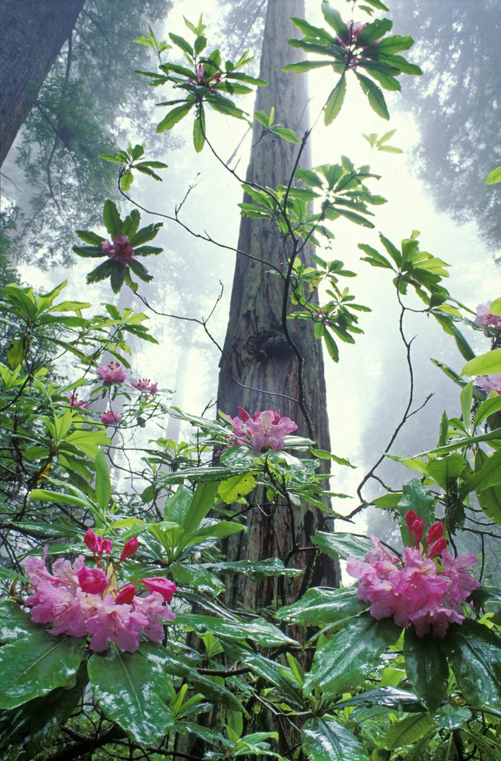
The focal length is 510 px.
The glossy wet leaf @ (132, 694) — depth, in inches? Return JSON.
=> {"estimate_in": 17.8}
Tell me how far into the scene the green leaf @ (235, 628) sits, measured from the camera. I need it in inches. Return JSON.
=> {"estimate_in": 22.3}
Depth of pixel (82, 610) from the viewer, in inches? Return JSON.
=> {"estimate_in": 20.2}
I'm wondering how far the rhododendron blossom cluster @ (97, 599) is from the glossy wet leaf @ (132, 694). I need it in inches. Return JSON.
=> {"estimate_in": 4.1}
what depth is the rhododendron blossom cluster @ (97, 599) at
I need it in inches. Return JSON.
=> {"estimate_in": 20.6}
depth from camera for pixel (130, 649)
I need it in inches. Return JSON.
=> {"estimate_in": 19.9}
